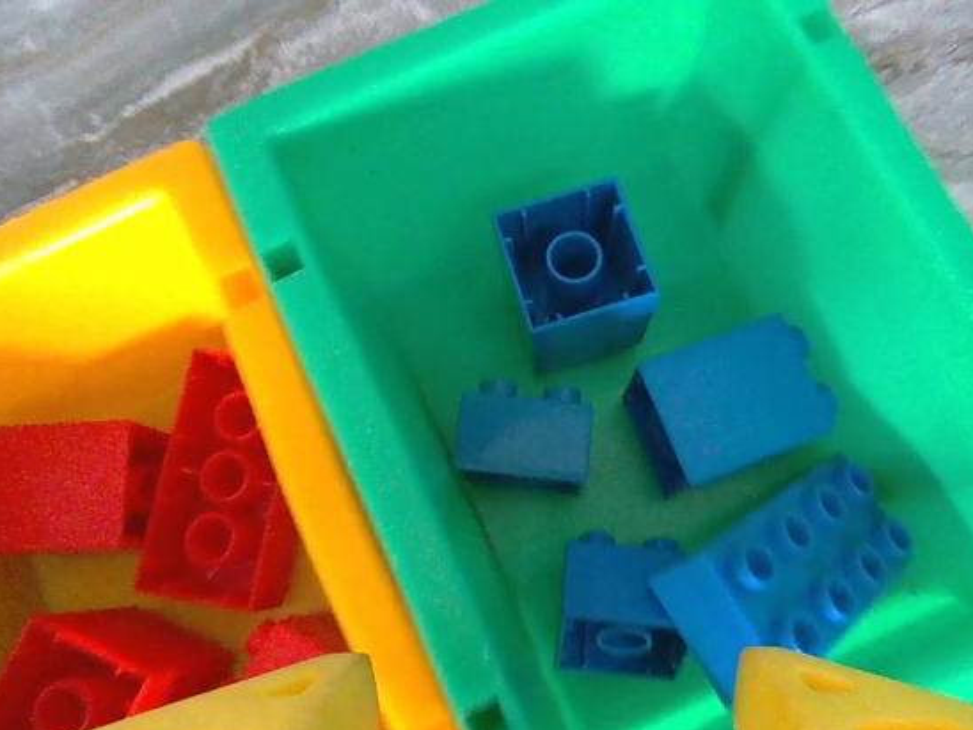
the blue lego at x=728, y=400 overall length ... 4 centimeters
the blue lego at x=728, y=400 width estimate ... 3 centimeters
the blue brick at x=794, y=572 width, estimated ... 3 centimeters
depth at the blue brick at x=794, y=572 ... 15 centimeters
